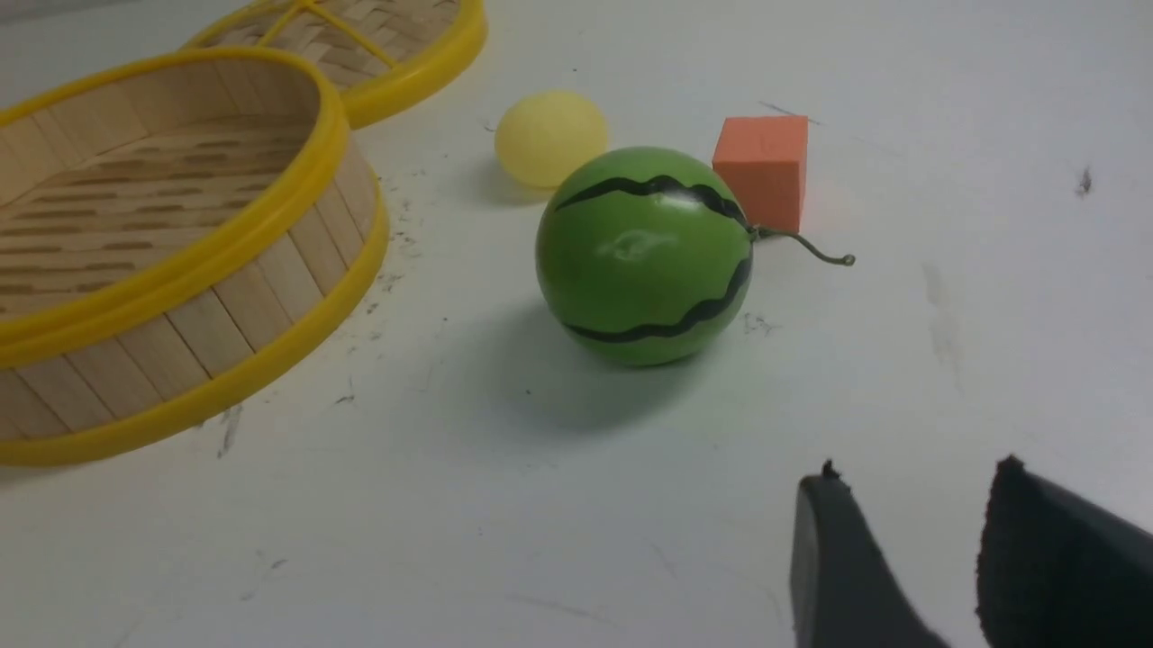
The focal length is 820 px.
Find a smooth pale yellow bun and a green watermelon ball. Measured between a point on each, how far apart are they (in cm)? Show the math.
Smooth pale yellow bun: at (554, 129), depth ~ 38.0 cm
Green watermelon ball: at (642, 235), depth ~ 25.5 cm
Difference in the image plane ~ 7.3 cm
Depth difference = 38.0 - 25.5 = 12.5 cm
Distance = sqrt(difference in the image plane**2 + depth difference**2) = sqrt(7.3**2 + 12.5**2) = 14.5 cm
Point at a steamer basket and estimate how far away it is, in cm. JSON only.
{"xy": [158, 318], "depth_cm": 29.5}
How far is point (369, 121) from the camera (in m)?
0.48
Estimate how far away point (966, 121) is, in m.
0.38
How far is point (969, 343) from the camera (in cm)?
28.6
